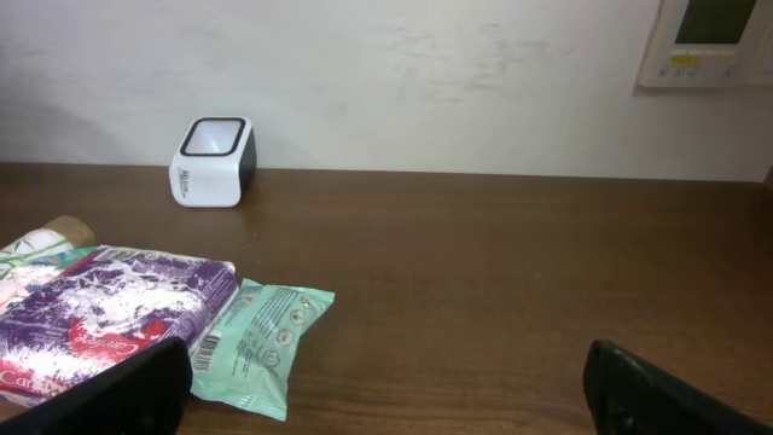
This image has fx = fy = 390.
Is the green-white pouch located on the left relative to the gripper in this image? Yep
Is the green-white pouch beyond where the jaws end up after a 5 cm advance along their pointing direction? Yep
